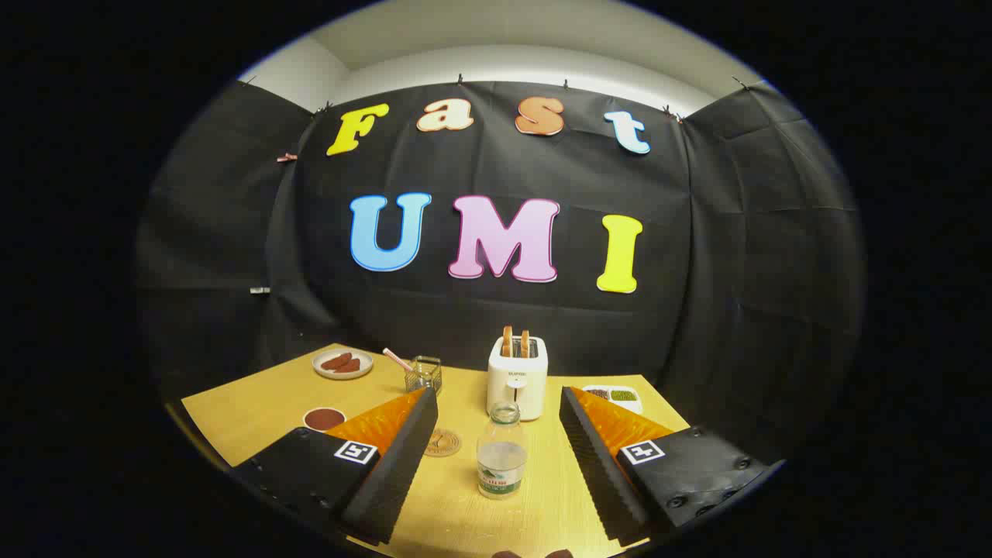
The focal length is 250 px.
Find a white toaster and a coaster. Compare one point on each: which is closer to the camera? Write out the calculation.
White toaster: pixel (518, 374), depth ~ 46.1 cm
Coaster: pixel (446, 442), depth ~ 36.1 cm
Compare the depths: 36.1 < 46.1
Closer to the camera: coaster
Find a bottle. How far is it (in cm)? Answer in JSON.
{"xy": [501, 450], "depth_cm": 20.8}
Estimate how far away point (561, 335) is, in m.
0.805
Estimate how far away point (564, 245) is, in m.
0.784
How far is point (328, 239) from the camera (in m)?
0.855
